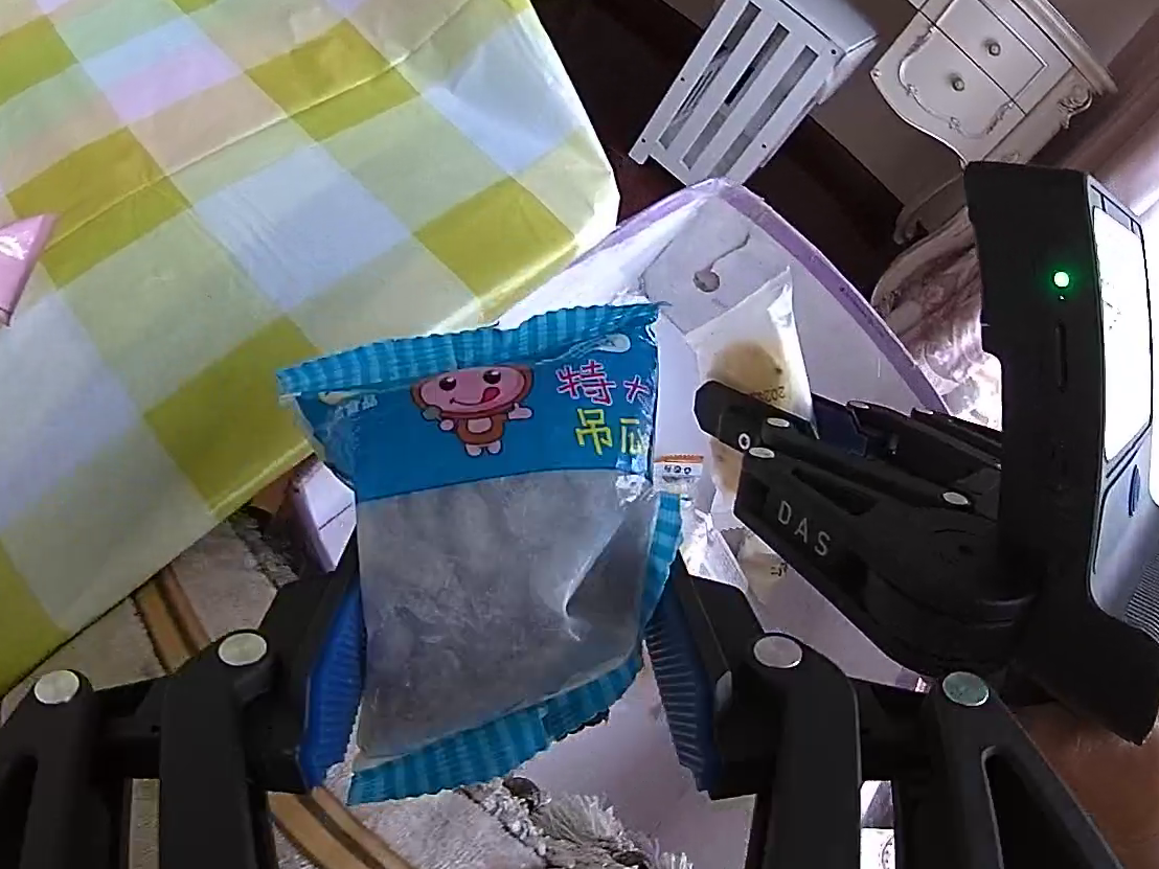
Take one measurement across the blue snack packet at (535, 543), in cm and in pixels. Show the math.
Actual span: about 5.2 cm
Opposite edges: (360, 574), (678, 519)
Apparent span = sqrt((678 - 360)^2 + (574 - 519)^2) = 323 px
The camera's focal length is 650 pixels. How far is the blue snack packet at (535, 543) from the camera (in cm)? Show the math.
Distance from the camera = focal length * actual span / apparent span = 650 * 5.2 / 323 = 10.5 cm
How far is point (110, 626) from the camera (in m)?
0.136
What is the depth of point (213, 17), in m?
0.241
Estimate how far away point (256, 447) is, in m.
0.171
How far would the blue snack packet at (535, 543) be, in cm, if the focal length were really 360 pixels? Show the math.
Distance from the camera = focal length * actual span / apparent span = 360 * 5.2 / 323 = 5.8 cm
